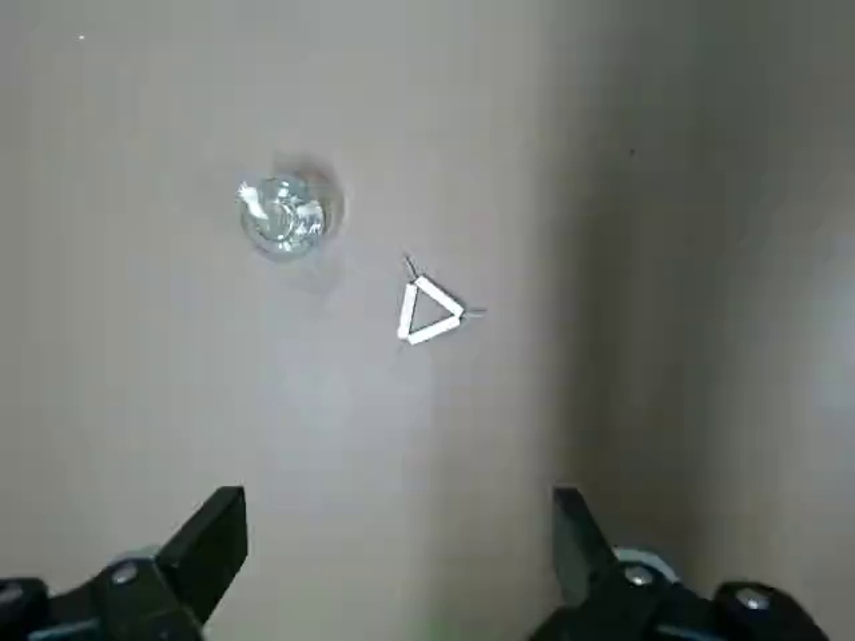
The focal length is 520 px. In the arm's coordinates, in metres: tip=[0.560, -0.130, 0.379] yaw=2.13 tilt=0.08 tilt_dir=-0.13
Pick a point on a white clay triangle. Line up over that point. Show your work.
White clay triangle: pixel (428, 313)
Spot straight below the gripper: (447, 306)
Error right in the picture ≈ -0.020 m
Error up in the picture ≈ -0.008 m
Picture right, in the arm's axes = (cos(yaw), sin(yaw)) = (cos(2.13), sin(2.13)) = (-0.531, 0.848)
Picture up, in the arm's axes = (-sin(yaw), cos(yaw)) = (-0.848, -0.531)
Move = error right * picture right + error up * picture up = -0.020 * (-0.531, 0.848) + (-0.008) * (-0.848, -0.531) = (0.017, -0.013) m
New position = tip + move = (0.560, -0.130) + (0.017, -0.013) = (0.577, -0.143) m
Length of the move = sqrt(0.017^2 + (-0.013)^2) = 0.021 m
Lined up to begin with (within 0.02 m)? 0.021 >= 0.02, so no
